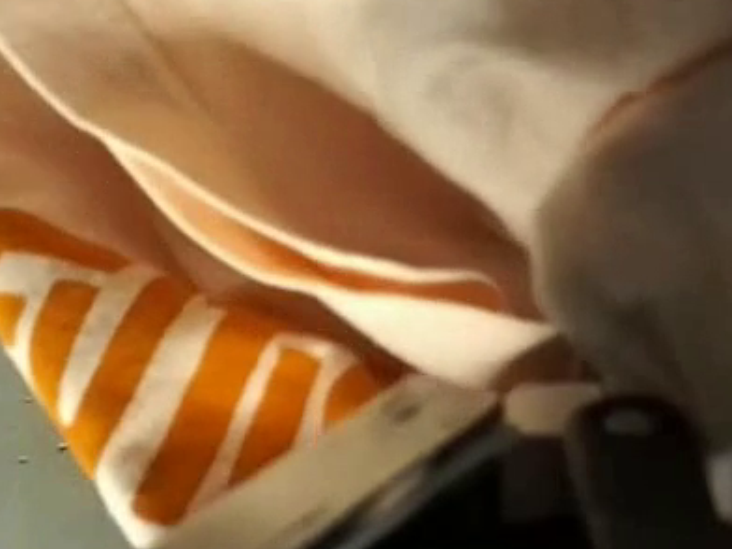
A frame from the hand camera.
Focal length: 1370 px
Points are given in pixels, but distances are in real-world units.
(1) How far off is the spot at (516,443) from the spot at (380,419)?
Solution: approximately 1.3 cm
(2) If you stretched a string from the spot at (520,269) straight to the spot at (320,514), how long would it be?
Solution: approximately 6.7 cm
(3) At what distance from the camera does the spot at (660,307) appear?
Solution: approximately 13.8 cm
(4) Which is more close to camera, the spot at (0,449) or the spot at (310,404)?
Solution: the spot at (310,404)
